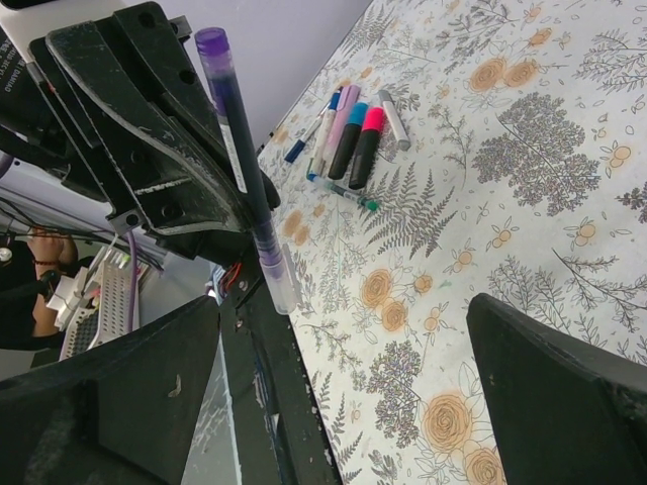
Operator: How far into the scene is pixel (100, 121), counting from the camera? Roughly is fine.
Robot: approx. 21 cm
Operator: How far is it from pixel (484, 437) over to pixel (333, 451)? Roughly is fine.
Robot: approx. 15 cm
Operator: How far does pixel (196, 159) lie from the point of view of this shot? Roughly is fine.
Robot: approx. 18 cm
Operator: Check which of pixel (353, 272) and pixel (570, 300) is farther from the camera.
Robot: pixel (353, 272)
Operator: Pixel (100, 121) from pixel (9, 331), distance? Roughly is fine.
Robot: approx. 179 cm
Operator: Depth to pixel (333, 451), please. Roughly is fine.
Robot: approx. 38 cm
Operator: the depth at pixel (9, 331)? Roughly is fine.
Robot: approx. 163 cm
